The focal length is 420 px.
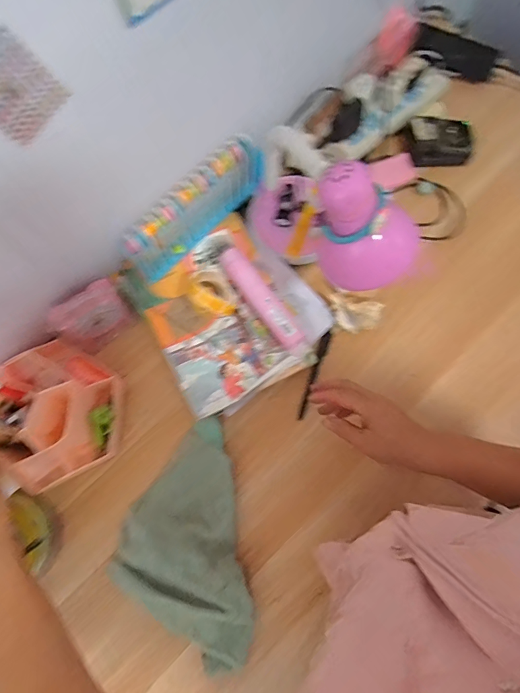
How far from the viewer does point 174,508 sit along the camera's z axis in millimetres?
562

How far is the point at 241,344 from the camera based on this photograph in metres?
0.595

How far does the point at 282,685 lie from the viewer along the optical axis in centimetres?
54.0

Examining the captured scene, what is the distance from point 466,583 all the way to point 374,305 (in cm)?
40.0

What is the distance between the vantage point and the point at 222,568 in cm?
52.5

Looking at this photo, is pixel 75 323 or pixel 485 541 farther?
pixel 75 323

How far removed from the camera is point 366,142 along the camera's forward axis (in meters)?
0.664

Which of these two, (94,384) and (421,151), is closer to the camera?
(94,384)

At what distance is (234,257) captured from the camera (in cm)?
59.8

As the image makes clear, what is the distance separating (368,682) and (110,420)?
417 millimetres

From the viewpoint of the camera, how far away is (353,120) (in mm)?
627

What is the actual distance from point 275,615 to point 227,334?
1.250 feet

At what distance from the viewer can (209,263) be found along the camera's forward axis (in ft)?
2.045

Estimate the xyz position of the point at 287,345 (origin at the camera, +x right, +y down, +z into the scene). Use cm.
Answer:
(3.8, -0.1, 58.4)

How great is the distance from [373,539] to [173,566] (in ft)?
0.976

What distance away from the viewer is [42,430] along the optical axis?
1.587 ft

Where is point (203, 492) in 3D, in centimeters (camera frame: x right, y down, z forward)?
(-7.6, 19.8, 57.3)

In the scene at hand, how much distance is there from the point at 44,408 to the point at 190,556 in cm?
25.4

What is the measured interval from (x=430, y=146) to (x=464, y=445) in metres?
0.478

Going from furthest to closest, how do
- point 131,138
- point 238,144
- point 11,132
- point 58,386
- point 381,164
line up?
1. point 381,164
2. point 131,138
3. point 238,144
4. point 58,386
5. point 11,132

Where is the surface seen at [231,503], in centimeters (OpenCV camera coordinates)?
(-3.8, 21.1, 56.9)

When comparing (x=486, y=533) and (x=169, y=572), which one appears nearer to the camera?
(x=486, y=533)

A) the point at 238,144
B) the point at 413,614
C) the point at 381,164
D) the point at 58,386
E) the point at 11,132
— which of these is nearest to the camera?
the point at 413,614
